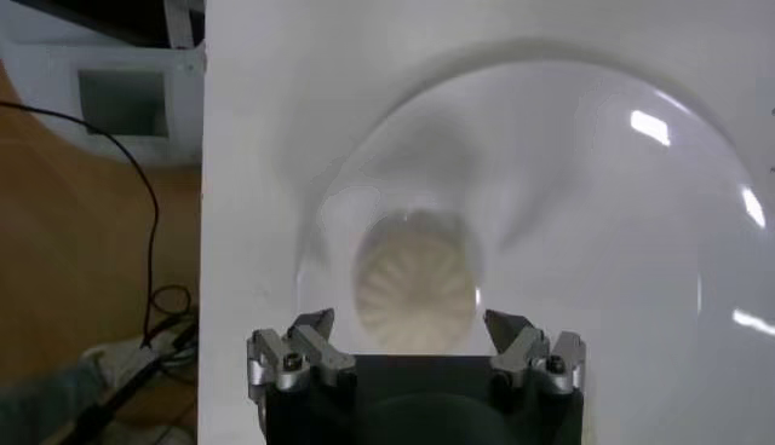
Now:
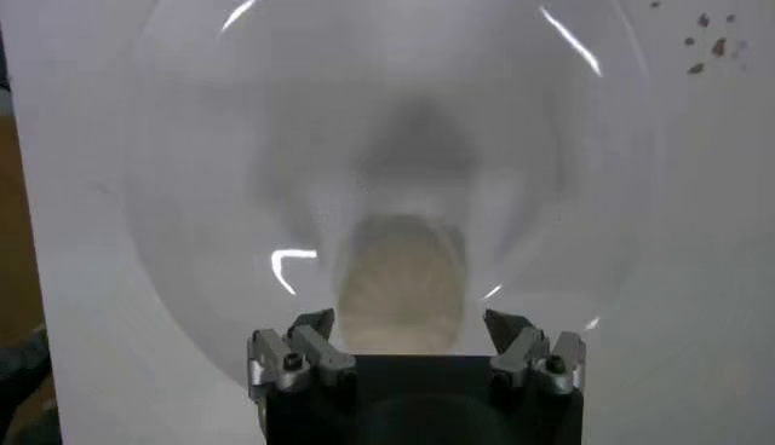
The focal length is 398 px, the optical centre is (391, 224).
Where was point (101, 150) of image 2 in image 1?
[272, 259]
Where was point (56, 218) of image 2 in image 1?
[224, 314]
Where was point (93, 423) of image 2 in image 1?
out of view
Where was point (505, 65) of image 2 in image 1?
[639, 213]
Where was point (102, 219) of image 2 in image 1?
[263, 318]
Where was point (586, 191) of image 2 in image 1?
[705, 328]
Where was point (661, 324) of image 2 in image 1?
out of view
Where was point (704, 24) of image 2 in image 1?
out of view
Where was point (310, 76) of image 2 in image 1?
[465, 211]
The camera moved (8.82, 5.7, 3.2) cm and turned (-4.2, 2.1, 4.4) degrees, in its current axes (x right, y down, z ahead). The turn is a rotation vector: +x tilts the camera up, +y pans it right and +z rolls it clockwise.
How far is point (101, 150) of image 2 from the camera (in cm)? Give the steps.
In image 1: (272, 259)
Lens distortion: small
Without the rotation = (272, 259) rotated by (4.2, -2.1, -4.4) degrees = (258, 240)
Disparity in x = 258 - 101 = 157 px
Pixels from centre = 258 - 391 = -133 px
Depth = (focal length × move right - pixels from centre × move ahead) / disparity = (398 × 8.82 - (-133) × 3.2) / 157 = (3510.36 - (-425.6)) / 157 = 3935.96 / 157 = 25.1 cm
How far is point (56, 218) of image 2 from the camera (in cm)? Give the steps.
In image 1: (224, 314)
Lens distortion: small
Without the rotation = (224, 314) rotated by (4.2, -2.1, -4.4) degrees = (216, 298)
Disparity in x = 216 - 56 = 160 px
Pixels from centre = 216 - 391 = -175 px
Depth = (focal length × move right - pixels from centre × move ahead) / disparity = (398 × 8.82 - (-175) × 3.2) / 160 = (3510.36 - (-560)) / 160 = 4070.36 / 160 = 25.4 cm
